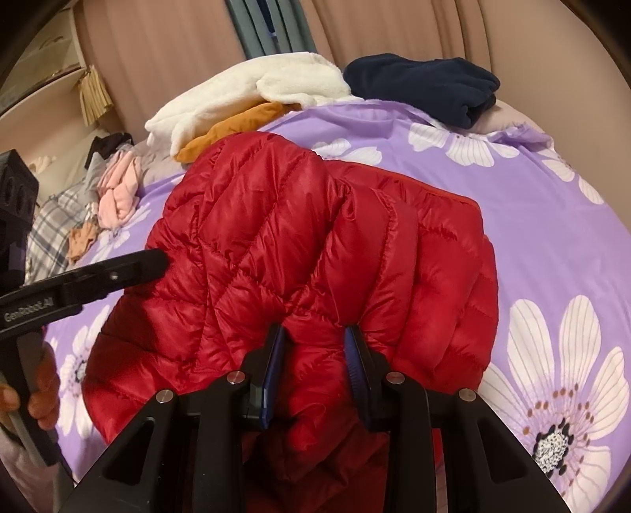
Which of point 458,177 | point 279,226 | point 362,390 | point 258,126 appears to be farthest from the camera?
point 258,126

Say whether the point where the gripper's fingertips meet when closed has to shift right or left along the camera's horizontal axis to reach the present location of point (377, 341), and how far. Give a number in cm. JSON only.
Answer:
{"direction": "right", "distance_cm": 2.9}

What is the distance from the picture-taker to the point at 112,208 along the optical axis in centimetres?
54.8

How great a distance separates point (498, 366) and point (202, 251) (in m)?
0.208

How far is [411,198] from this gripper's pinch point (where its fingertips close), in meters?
0.100

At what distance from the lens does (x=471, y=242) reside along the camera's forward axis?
0.114 m

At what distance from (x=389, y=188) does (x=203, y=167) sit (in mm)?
124

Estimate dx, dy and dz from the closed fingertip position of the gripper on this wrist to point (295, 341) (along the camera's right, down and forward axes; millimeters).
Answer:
(-11, -1, -13)

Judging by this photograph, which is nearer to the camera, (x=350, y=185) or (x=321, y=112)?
(x=350, y=185)

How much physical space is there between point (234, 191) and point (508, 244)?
0.819 ft

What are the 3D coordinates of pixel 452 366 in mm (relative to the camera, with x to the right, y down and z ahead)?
(71, 49, 104)

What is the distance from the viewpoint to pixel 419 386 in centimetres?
7.1

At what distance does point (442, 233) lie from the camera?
0.394ft

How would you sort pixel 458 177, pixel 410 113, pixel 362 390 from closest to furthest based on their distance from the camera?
1. pixel 362 390
2. pixel 458 177
3. pixel 410 113

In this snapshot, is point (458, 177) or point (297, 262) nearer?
point (297, 262)

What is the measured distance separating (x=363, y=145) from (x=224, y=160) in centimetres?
35.8

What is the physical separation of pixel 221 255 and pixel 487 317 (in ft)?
0.498

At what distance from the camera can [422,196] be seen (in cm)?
13.6

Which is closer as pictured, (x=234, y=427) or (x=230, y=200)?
(x=234, y=427)

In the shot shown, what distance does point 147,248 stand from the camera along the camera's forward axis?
0.456 feet

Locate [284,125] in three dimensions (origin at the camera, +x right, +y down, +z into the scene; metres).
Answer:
(-0.062, -0.303, 0.440)

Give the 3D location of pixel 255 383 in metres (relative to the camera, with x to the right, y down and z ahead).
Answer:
(-0.021, 0.039, 0.076)

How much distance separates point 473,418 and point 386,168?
1.153 ft

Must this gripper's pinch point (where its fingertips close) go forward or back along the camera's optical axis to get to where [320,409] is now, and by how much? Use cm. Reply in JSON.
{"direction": "back", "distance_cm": 3.8}

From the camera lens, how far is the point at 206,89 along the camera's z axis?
445mm

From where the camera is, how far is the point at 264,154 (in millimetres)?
128

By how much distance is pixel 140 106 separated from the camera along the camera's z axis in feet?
3.286
